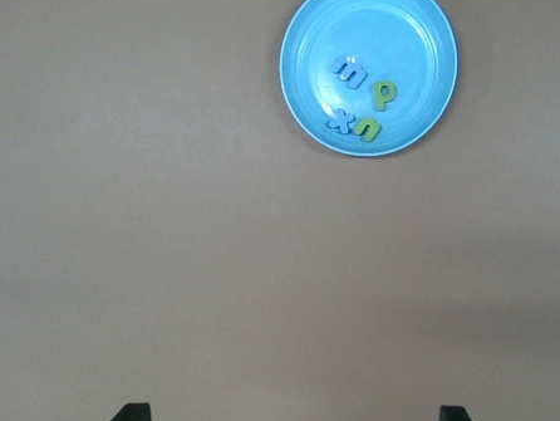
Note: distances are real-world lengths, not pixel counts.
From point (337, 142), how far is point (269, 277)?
184mm

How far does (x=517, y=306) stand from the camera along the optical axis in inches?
22.20

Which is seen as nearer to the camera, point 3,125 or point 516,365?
point 516,365

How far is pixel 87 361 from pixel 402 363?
412 millimetres

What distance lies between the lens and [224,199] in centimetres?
61.0

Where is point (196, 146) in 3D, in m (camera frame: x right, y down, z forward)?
(-0.100, -0.077, 0.611)

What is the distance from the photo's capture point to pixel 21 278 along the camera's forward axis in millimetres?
656

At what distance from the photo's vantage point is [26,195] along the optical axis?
0.647 metres

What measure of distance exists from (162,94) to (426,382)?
482 mm

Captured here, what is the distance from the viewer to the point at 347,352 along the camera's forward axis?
0.599m

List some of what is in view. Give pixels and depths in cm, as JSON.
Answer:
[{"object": "blue plate", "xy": [428, 37], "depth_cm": 55.0}]

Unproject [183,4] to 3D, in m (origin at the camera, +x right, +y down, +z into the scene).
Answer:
(-0.111, -0.240, 0.602)

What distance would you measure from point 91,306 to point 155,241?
123mm

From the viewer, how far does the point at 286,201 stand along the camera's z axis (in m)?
0.599

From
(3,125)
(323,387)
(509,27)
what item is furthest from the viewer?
(3,125)

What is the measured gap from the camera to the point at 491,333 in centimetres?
57.1

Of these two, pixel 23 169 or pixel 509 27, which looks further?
pixel 23 169

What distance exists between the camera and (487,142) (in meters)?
0.559
